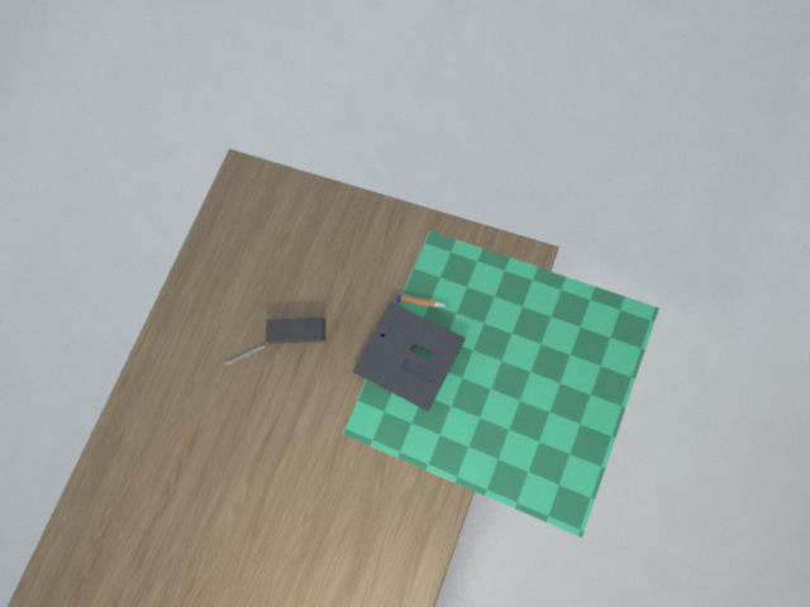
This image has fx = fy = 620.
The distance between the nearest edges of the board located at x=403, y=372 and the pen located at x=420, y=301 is 7 mm.
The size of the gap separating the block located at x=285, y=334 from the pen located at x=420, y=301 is 119 mm.
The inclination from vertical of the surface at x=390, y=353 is 90 deg.
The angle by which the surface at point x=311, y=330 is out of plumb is 90 deg.
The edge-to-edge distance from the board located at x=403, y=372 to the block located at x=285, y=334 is 68 mm.
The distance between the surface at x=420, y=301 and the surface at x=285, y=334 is 221 mm.
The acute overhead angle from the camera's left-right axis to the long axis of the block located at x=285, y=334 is 1 deg.
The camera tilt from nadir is 18 deg.
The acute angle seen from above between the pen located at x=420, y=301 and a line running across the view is 12 deg.
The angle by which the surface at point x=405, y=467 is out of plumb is 89 deg.
